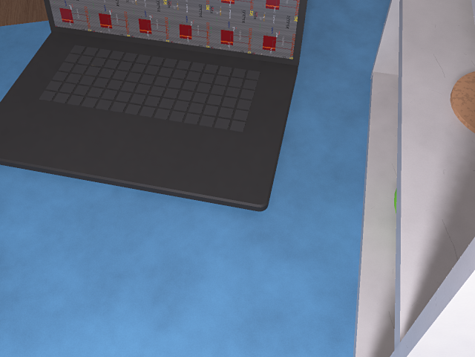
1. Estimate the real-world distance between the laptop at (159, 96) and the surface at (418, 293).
The distance of the laptop at (159, 96) from the surface at (418, 293) is about 42.9 cm.
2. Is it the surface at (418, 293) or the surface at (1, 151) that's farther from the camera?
When the surface at (418, 293) and the surface at (1, 151) are compared by camera distance, the farther is the surface at (1, 151).
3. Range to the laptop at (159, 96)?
The laptop at (159, 96) has a depth from the camera of 64.0 cm.
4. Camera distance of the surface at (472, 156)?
The surface at (472, 156) sits 37.6 cm from the camera.
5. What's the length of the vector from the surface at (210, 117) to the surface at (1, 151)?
Going straight from the surface at (210, 117) to the surface at (1, 151) covers 24.7 cm.
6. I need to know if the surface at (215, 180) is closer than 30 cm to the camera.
no
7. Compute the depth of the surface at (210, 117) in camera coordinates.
The depth at the surface at (210, 117) is 61.6 cm.
